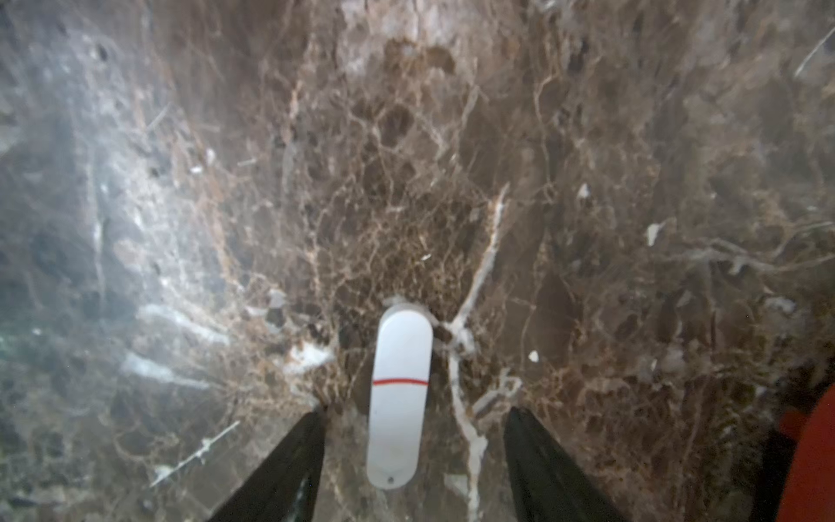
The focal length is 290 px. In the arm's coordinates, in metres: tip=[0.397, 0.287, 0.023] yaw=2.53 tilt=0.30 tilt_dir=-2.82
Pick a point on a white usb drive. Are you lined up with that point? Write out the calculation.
White usb drive: pixel (397, 397)
Going straight down, the gripper lands at: (418, 426)
Gap right in the image ~ -0.007 m
Gap up in the image ~ 0.012 m
Image right, in the arm's axes = (cos(yaw), sin(yaw)) = (cos(2.53), sin(2.53)) = (-0.819, 0.574)
Image up, in the arm's axes = (-sin(yaw), cos(yaw)) = (-0.574, -0.819)
Move = gap right * image right + gap up * image up = -0.007 * (-0.819, 0.574) + 0.012 * (-0.574, -0.819) = (-0.001, -0.014) m
New position = tip + move = (0.397, 0.287) + (-0.001, -0.014) = (0.396, 0.273) m
Length of the move = sqrt((-0.001)**2 + (-0.014)**2) = 0.014 m
Lined up (within 0.02 m)? 0.014 < 0.02, so yes
